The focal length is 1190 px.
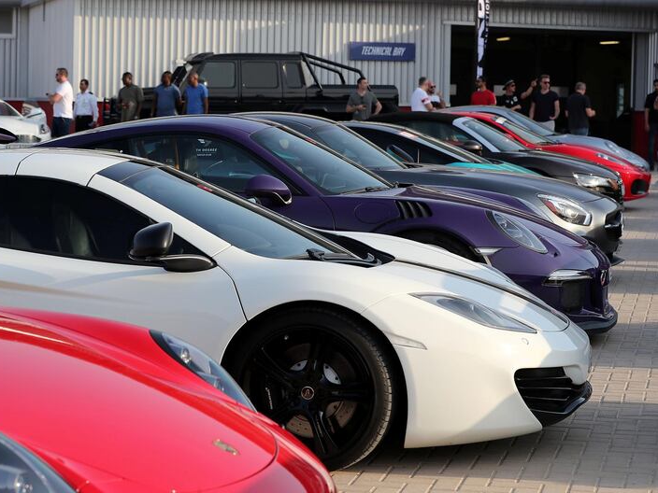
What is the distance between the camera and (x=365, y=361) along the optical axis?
4.82 meters

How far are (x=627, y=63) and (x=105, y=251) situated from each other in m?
30.3

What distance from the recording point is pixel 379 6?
28325 millimetres

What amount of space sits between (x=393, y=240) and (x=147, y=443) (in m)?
3.50

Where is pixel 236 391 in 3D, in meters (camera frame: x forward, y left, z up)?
(3.60, 0.28, -0.44)

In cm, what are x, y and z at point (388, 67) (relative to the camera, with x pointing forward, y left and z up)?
(2850, -142, 428)

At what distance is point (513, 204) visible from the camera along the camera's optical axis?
30.4 feet

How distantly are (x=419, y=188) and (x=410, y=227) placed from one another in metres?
0.87

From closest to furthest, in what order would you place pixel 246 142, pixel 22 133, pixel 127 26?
pixel 246 142, pixel 22 133, pixel 127 26

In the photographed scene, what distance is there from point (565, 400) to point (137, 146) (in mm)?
3821

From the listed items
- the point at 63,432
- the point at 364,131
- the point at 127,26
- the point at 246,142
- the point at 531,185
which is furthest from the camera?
the point at 127,26

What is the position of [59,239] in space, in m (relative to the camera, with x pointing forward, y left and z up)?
(5.17, 1.17, 0.03)

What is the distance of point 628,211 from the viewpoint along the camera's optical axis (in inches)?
682

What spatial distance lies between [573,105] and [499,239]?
53.3 ft

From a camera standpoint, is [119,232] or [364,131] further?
[364,131]

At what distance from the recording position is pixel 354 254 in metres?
5.48

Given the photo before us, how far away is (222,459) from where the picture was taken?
115 inches

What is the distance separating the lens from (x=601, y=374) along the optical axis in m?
6.88

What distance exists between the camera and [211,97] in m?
22.2

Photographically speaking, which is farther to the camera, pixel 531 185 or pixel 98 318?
pixel 531 185

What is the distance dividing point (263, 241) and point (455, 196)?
10.1 ft

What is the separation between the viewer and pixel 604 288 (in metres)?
7.52

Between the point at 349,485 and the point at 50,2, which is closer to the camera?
the point at 349,485
